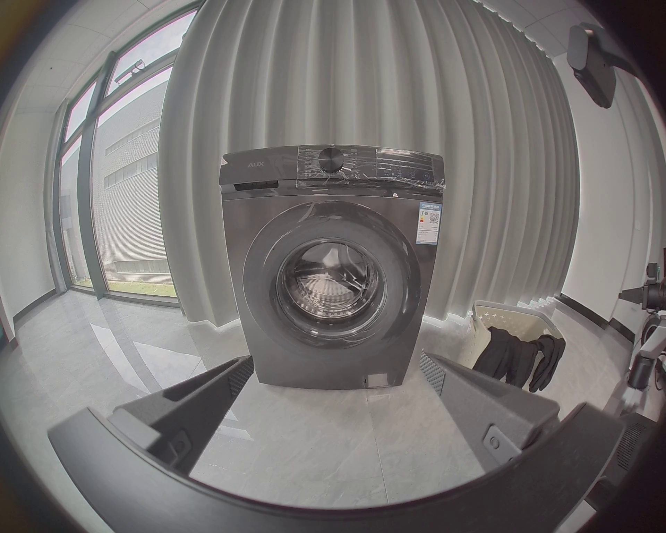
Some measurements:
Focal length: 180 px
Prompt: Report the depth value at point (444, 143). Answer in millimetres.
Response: 752

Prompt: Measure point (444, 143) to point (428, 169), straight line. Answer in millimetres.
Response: 670

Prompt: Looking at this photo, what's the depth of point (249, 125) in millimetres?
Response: 683

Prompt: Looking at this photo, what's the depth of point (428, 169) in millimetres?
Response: 383

